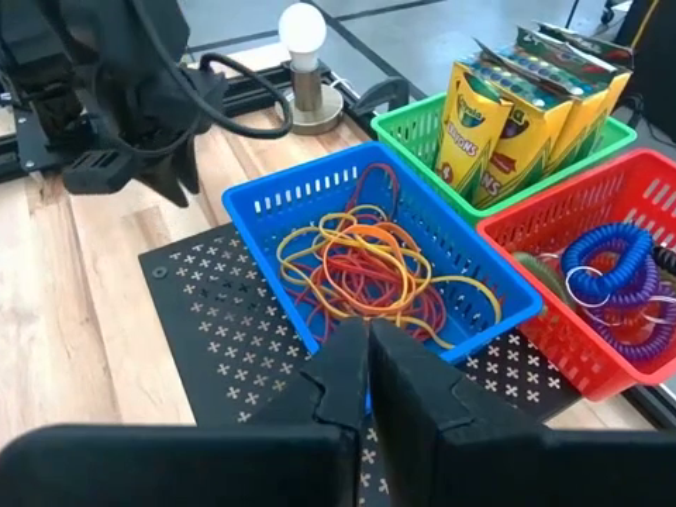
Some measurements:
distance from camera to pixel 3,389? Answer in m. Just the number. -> 0.388
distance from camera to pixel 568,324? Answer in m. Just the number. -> 0.219
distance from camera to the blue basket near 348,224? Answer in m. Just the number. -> 0.310
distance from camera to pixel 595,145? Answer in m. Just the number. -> 0.307
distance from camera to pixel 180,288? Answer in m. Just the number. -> 0.294
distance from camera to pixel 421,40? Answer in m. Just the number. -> 2.703
